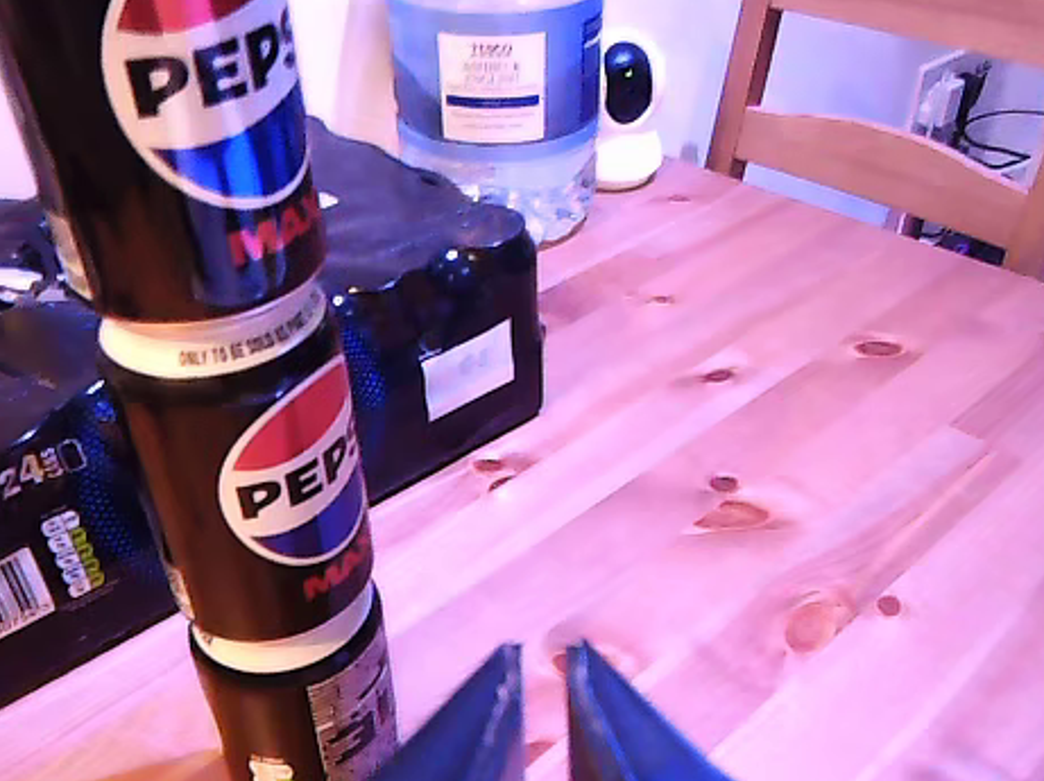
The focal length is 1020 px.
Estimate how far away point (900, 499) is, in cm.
54.3
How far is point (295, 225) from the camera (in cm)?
25.2
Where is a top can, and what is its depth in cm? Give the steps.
Pixel: (134, 10)
Opposite edges: (18, 117), (295, 69)
Apparent span = √((295 - 18)² + (117 - 69)²) = 281 px
Actual span ≈ 6.0 cm
Depth = focal length · actual span / apparent span = 1020 · 6.0 / 281 = 21.8 cm
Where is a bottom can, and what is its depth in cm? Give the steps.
Pixel: (304, 716)
Opposite edges: (219, 737), (393, 695)
Apparent span = √((393 - 219)² + (737 - 695)²) = 179 px
Actual span ≈ 6.1 cm
Depth = focal length · actual span / apparent span = 1020 · 6.1 / 179 = 34.8 cm
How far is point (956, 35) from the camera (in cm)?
80.9
